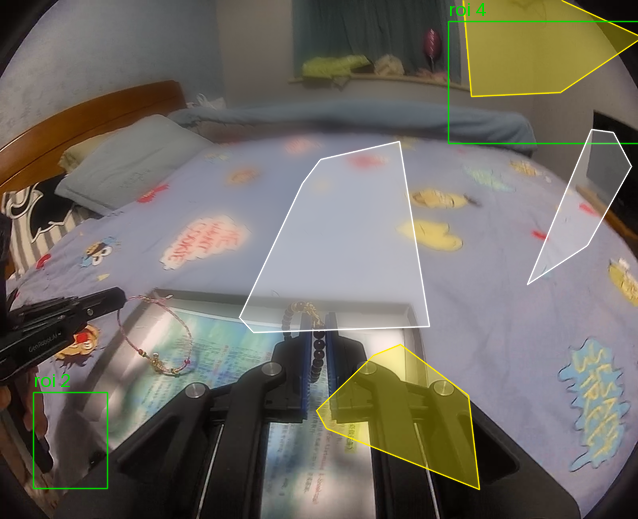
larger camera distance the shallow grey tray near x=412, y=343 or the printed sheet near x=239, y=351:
the printed sheet
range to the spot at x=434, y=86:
1.51m
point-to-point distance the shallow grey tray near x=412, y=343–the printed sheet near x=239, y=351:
0.16m
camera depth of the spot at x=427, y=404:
0.06m
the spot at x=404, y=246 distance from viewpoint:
0.31m
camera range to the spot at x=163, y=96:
1.12m
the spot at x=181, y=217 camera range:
0.47m
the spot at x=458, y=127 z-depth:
0.78m
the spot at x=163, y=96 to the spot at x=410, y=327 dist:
1.85m
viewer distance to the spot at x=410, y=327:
0.19m
